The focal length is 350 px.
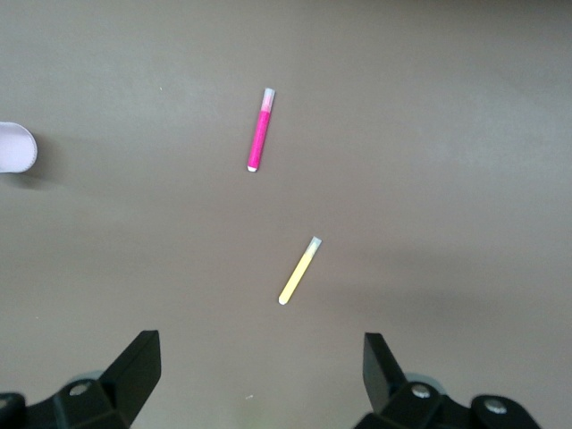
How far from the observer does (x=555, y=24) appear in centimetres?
53.4

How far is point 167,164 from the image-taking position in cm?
57.8

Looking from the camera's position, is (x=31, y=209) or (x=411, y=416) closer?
(x=411, y=416)

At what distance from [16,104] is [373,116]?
0.59 metres

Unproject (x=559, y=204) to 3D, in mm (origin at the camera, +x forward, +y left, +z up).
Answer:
(578, -457, 20)

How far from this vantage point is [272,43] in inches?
21.42

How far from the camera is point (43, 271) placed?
24.08 inches

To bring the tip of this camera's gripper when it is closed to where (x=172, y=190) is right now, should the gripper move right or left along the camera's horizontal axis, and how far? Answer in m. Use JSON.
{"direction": "left", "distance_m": 0.184}

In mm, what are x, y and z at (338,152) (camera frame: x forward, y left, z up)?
(571, -82, 105)

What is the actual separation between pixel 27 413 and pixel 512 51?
2.272 feet

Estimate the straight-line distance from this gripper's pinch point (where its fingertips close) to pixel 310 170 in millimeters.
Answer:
437

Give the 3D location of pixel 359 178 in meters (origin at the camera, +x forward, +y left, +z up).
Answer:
(0.576, -0.119, 0.063)

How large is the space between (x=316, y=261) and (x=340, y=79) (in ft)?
0.99

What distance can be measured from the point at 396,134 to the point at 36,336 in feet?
2.42

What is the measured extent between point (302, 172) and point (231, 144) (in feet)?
0.42

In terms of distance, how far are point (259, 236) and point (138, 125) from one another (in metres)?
0.27

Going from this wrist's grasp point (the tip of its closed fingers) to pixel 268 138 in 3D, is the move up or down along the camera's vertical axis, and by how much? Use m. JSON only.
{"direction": "up", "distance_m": 0.188}

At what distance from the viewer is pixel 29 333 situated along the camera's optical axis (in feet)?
2.07

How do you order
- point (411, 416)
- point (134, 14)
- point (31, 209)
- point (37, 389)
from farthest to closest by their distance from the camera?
point (37, 389), point (31, 209), point (134, 14), point (411, 416)

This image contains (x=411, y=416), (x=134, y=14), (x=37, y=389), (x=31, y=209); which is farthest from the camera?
(x=37, y=389)

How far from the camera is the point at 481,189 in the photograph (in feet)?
1.89

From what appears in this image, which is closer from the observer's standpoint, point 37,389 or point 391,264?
point 391,264

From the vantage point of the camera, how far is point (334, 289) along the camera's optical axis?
608 mm

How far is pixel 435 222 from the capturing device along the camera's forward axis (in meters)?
0.59

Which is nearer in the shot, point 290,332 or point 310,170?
point 310,170

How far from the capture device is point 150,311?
24.43 inches

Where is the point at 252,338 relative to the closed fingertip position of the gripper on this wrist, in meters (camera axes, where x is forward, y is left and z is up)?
(0.463, 0.054, -0.162)
